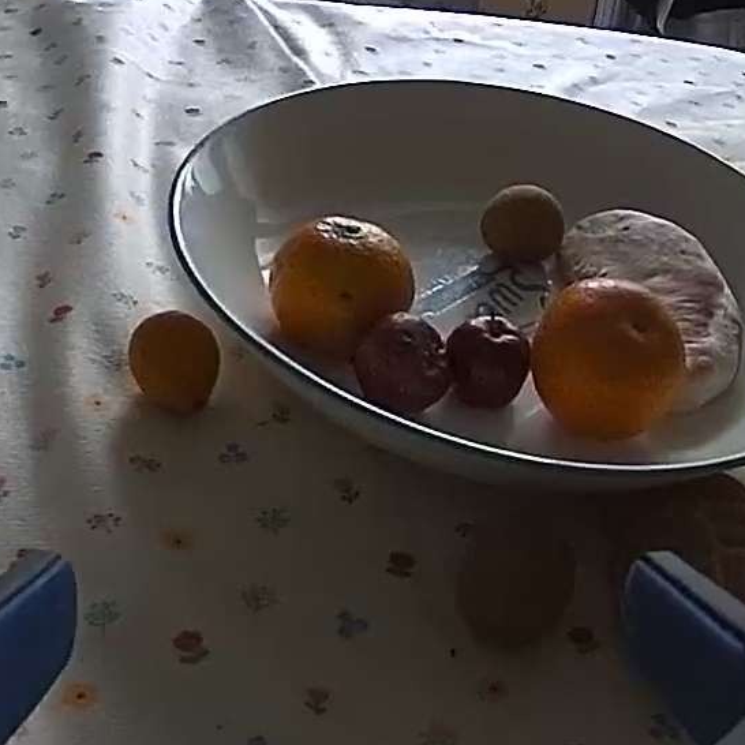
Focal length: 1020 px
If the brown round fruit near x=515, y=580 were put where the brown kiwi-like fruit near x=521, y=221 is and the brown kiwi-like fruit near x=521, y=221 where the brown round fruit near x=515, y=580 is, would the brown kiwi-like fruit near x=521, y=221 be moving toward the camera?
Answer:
yes
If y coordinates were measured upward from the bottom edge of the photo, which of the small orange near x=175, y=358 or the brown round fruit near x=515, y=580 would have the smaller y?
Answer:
the brown round fruit
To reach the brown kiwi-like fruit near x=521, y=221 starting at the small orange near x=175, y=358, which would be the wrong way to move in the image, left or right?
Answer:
left
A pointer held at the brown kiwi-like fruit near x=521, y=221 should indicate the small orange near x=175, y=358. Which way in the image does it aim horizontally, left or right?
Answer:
left
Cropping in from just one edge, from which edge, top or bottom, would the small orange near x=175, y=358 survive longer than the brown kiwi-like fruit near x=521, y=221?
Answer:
top
